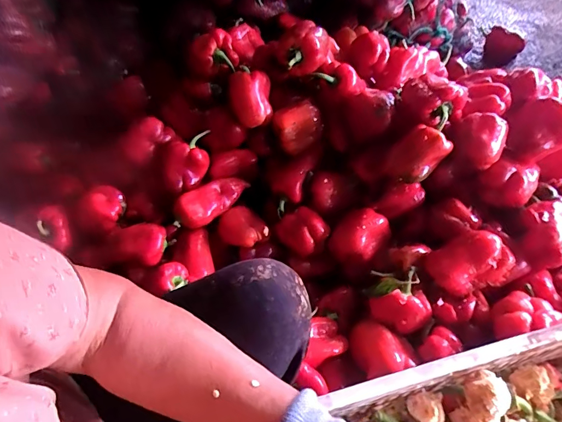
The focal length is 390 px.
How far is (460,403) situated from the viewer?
487 millimetres

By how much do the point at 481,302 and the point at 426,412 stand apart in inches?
10.00

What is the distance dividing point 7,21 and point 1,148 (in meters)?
0.247

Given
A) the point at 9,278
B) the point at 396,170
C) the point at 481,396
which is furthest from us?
the point at 396,170

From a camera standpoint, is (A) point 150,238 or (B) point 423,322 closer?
(B) point 423,322

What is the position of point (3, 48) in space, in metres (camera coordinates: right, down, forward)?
(-0.512, -0.300, 0.714)

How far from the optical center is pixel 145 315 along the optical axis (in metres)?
0.311

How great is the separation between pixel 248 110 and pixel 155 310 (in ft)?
1.709

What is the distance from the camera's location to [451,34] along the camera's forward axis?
1.079 metres

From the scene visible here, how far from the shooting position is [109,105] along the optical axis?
95.7 centimetres

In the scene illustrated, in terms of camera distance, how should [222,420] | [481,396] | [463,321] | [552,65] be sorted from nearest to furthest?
1. [222,420]
2. [481,396]
3. [463,321]
4. [552,65]

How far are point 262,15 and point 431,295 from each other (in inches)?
31.74

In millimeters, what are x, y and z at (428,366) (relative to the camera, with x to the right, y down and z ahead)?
(167, 176, 438)

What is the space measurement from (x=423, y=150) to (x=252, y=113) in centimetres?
32.7

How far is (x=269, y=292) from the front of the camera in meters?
0.347

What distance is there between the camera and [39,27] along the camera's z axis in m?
0.699

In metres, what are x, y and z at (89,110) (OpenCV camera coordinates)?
(-0.478, -0.252, 0.967)

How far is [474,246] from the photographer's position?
2.065 ft

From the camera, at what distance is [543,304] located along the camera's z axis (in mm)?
606

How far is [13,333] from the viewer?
0.217 metres

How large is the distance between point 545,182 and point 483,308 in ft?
1.055

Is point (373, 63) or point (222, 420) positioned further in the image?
point (373, 63)

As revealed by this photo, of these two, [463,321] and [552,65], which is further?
[552,65]
